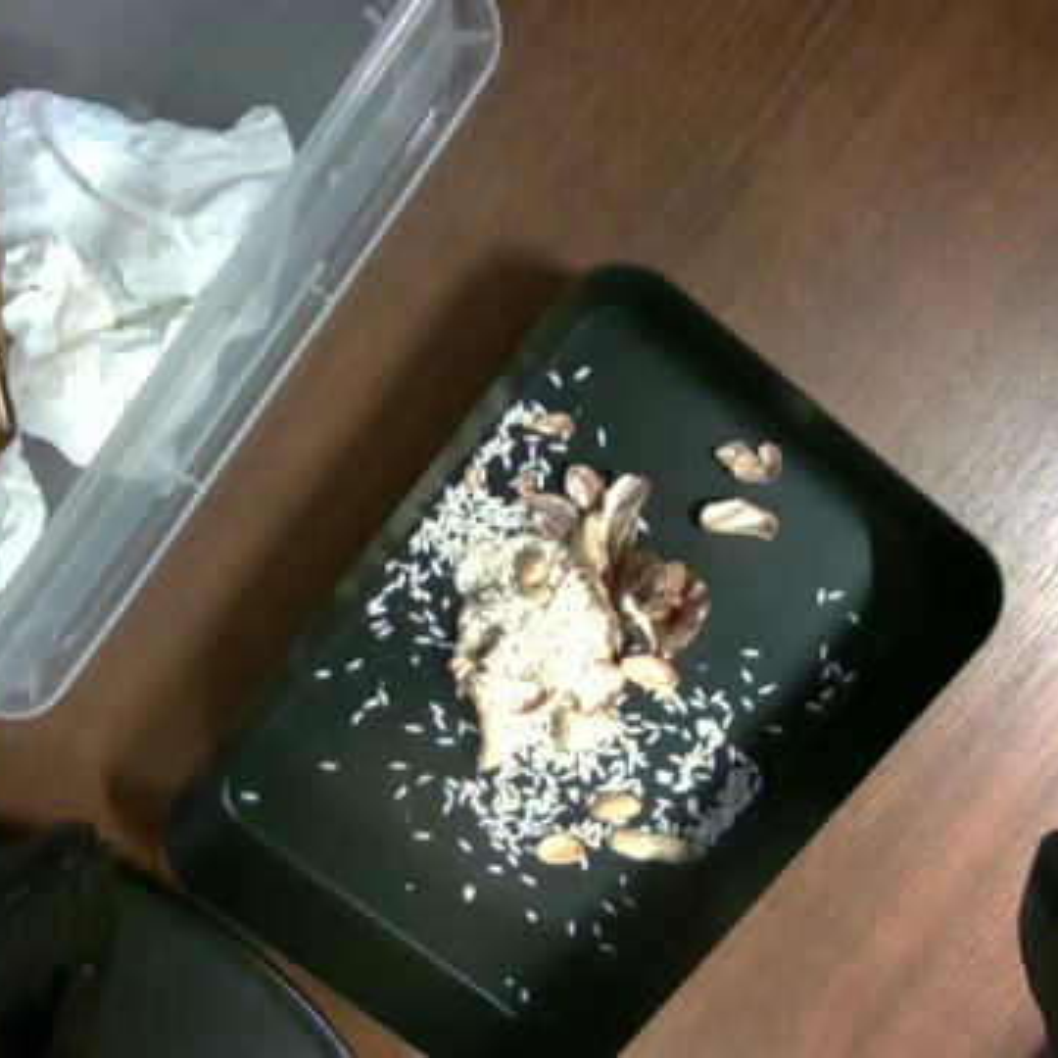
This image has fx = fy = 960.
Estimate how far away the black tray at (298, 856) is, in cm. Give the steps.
Real size ~ 27.7 cm
Edge pixels: (357, 1000), (817, 409)
Apparent size = sqrt((817 - 357)**2 + (1000 - 409)**2) = 749 px
Distance = focal length * real size / apparent size = 960 * 27.7 / 749 = 35.5 cm
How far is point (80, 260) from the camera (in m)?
0.325
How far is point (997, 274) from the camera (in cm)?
35.0
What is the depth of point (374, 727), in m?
0.370
